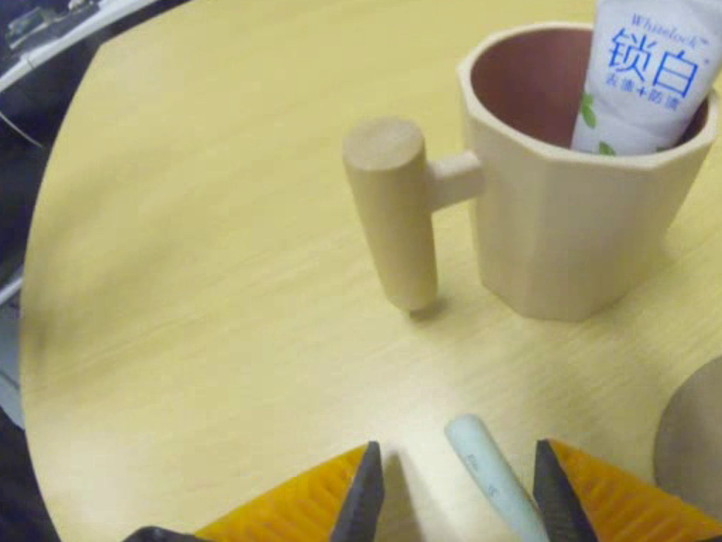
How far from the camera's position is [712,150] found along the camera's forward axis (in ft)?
0.642

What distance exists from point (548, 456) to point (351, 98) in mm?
277

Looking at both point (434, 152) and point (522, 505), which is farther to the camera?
point (434, 152)

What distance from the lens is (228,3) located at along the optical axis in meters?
0.494

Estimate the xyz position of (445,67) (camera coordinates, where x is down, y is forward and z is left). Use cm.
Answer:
(-16.9, 29.5, -5.6)

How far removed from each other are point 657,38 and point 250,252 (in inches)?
8.57

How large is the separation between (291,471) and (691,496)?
161 millimetres

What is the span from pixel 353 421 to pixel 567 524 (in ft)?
0.343

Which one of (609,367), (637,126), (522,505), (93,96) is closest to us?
(637,126)

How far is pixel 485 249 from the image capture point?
165 mm

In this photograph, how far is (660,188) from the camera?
0.312ft

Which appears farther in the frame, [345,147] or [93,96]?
[93,96]

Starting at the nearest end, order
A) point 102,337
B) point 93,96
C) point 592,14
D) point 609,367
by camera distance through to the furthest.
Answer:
point 609,367 → point 102,337 → point 592,14 → point 93,96

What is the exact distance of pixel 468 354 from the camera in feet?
0.590

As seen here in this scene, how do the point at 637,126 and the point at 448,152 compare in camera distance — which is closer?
the point at 637,126

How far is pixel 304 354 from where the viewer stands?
7.93 inches

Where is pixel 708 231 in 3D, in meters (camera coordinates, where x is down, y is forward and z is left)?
(-0.021, 0.172, -0.168)

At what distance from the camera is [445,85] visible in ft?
0.924

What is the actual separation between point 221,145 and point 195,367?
0.177 meters

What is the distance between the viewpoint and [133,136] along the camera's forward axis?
342 mm

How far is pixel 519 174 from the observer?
110mm

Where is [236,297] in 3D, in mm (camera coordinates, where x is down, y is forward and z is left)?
(16, 228, 65)

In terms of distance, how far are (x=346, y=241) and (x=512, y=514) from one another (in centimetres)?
16.2
